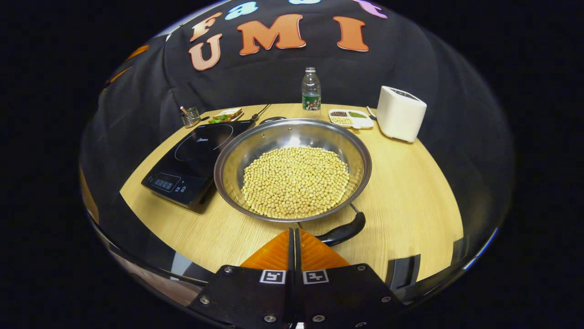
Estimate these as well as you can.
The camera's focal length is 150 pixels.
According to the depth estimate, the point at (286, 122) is 13.0 inches from the camera.
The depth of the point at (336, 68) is 21.5 inches.
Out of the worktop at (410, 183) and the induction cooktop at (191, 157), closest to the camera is the worktop.
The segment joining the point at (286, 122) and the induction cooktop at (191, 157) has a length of 9.9 inches.
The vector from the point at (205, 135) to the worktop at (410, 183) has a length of 22.4 inches.
